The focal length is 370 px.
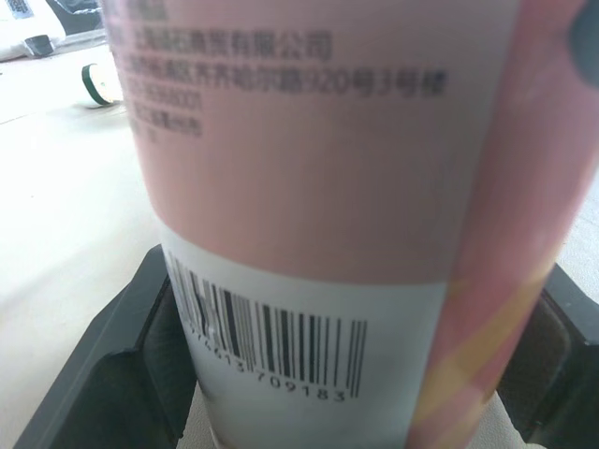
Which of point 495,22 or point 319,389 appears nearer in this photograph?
point 495,22

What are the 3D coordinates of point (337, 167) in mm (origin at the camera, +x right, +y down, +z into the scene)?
(4, -6, 37)

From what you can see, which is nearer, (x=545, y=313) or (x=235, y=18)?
(x=235, y=18)

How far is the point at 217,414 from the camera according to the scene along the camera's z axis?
0.210 feet

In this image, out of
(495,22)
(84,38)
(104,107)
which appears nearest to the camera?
(495,22)

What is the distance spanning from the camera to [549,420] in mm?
60

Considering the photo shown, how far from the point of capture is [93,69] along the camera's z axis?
24.5 centimetres

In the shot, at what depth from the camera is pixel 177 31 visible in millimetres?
38

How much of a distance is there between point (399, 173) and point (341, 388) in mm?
32

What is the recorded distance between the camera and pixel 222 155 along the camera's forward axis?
4.1 centimetres

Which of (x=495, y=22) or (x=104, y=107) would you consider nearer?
(x=495, y=22)

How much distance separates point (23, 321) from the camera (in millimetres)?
104

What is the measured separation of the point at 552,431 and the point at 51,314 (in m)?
0.12

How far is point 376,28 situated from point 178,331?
0.06m

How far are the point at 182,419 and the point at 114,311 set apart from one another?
0.03 m

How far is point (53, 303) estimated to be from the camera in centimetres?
10.9

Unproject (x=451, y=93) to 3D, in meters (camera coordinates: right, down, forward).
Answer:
(0.014, -0.012, 0.034)

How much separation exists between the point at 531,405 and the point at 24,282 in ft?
0.46

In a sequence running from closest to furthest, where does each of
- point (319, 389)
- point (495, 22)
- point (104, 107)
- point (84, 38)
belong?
point (495, 22), point (319, 389), point (104, 107), point (84, 38)

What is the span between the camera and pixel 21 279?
118 mm

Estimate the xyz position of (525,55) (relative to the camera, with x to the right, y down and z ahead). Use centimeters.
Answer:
(2.1, -1.5, 3.3)

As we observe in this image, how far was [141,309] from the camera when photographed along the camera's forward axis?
0.06 m

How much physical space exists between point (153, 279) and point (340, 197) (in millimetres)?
43
